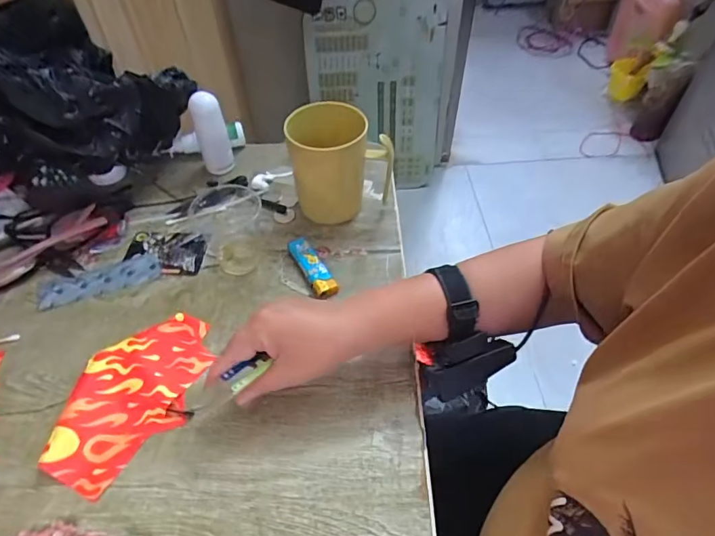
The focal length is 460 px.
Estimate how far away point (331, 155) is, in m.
0.46
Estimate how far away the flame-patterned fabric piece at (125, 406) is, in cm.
38.9
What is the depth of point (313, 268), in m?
0.47
